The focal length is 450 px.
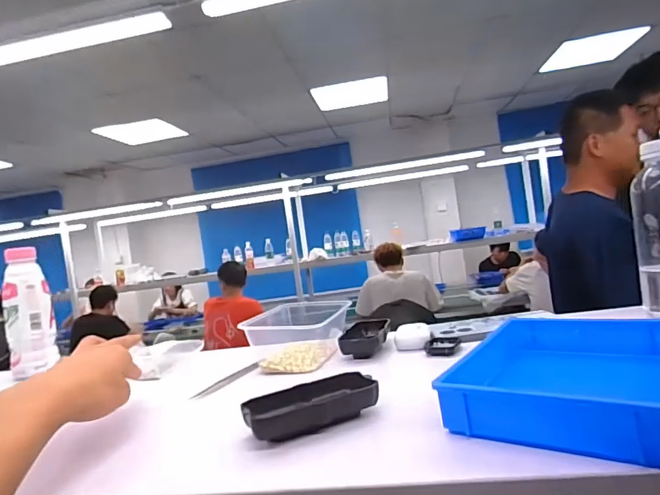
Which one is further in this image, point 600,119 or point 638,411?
point 600,119

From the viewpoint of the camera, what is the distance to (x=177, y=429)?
1.402ft

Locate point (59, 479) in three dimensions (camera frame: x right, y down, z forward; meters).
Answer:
(-0.206, 0.177, 0.343)

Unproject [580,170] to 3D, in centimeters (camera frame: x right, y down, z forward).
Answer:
(72.8, -22.5, 130.7)

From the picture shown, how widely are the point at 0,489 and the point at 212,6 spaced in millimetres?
879

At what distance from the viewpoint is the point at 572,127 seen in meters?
1.27

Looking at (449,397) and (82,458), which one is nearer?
(449,397)

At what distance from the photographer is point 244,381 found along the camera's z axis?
1.711ft

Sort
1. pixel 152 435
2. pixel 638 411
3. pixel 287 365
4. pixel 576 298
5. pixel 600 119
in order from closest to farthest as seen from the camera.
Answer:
pixel 638 411, pixel 152 435, pixel 287 365, pixel 600 119, pixel 576 298

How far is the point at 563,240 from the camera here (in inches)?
52.95

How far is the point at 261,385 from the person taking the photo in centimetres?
50.7

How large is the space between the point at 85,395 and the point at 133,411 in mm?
135

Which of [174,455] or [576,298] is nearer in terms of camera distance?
[174,455]

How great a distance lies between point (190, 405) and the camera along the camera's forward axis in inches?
18.74

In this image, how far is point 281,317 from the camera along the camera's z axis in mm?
660

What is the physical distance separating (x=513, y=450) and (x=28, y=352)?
0.69 meters

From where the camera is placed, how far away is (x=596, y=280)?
1.31 metres

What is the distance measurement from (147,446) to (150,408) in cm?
8.6

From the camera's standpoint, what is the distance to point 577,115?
48.90 inches

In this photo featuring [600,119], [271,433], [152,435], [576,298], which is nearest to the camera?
[271,433]

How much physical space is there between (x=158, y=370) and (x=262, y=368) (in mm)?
159

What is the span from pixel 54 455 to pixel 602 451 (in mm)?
417

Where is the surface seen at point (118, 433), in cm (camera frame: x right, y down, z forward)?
(-19.9, 17.6, 42.5)
